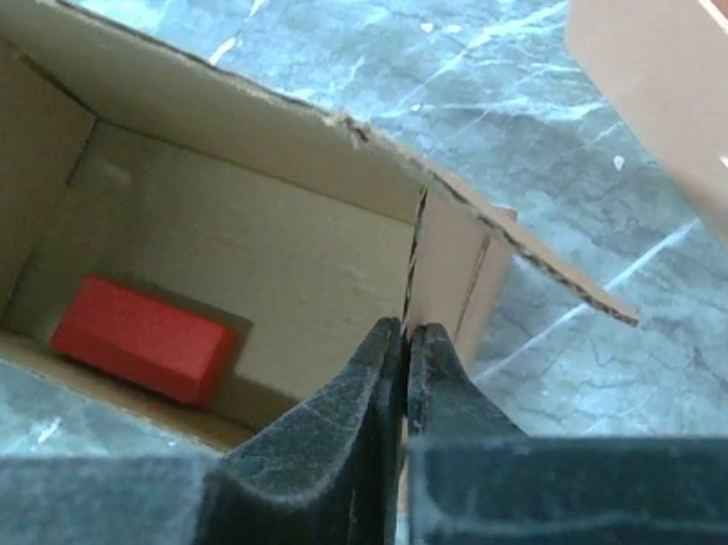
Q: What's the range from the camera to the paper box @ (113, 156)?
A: 28.0 centimeters
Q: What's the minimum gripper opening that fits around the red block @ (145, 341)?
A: 2.8 centimeters
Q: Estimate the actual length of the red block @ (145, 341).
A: 5.9 centimeters
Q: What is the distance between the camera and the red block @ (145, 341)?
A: 24.5 centimeters
